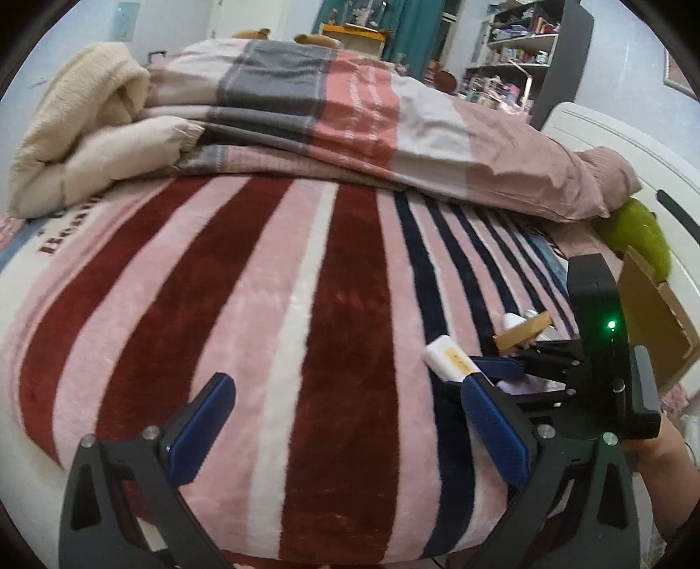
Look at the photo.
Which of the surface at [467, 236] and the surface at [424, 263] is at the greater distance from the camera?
surface at [467, 236]
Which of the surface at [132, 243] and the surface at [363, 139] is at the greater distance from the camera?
surface at [363, 139]
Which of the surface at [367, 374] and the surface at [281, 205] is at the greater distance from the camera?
surface at [281, 205]
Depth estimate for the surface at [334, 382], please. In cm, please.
19.1
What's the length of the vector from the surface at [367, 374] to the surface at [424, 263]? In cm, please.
18.8
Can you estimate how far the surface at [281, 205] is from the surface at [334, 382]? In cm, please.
26.4
